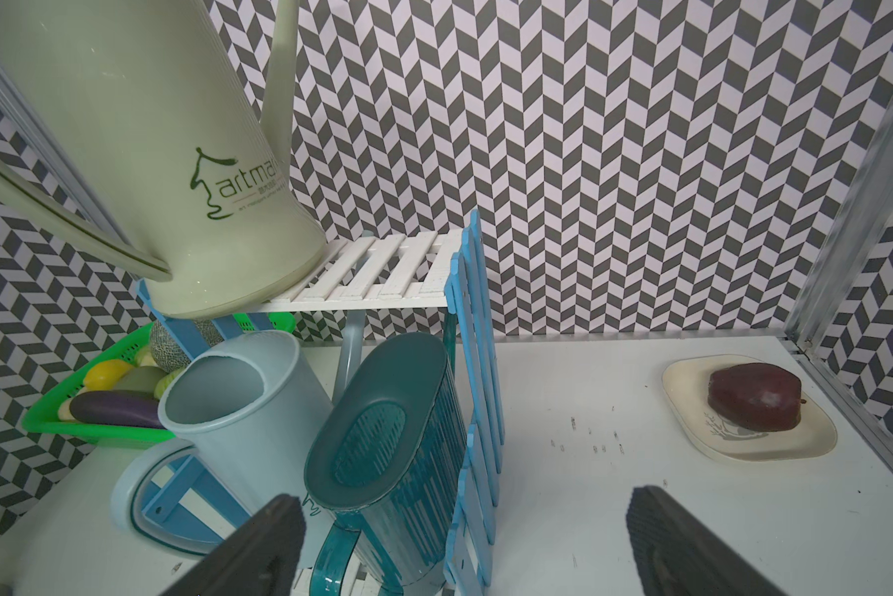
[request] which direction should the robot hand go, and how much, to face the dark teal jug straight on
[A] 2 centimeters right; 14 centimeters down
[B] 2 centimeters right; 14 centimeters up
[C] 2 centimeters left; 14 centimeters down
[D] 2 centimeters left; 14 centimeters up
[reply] [C]
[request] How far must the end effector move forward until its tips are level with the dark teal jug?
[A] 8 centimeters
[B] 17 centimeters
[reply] [A]
